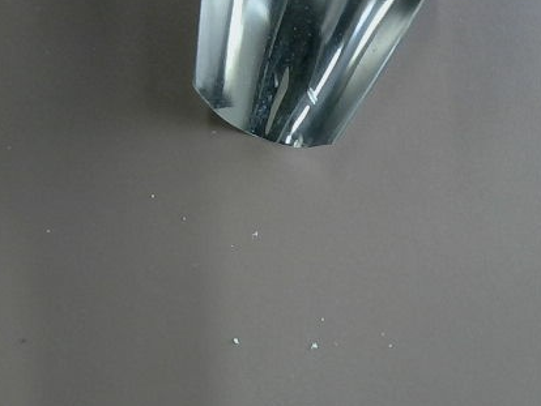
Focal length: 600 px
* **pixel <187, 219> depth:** 11.9 inches
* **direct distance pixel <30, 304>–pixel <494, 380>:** 9.3 inches
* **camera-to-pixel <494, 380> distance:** 11.8 inches
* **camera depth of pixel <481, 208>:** 11.4 inches
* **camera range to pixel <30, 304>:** 12.4 inches
